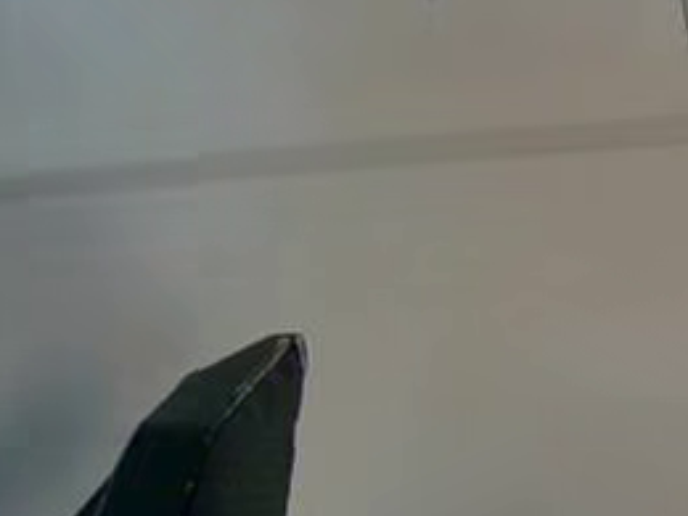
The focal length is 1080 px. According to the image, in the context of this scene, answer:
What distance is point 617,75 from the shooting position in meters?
0.730

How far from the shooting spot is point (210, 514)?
0.086 metres

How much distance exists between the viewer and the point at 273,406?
0.106 m

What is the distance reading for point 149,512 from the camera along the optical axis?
0.277 feet

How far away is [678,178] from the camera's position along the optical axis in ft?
2.332

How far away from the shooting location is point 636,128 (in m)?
0.721
